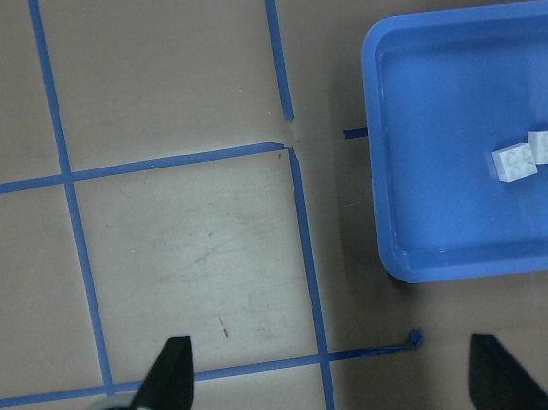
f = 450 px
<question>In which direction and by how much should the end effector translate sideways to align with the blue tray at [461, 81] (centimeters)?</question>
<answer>right: 15.8</answer>
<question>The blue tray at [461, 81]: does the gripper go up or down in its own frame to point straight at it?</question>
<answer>up</answer>
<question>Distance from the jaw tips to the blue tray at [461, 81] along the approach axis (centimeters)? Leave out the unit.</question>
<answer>32.4</answer>
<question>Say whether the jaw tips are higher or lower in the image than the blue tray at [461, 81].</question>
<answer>lower</answer>
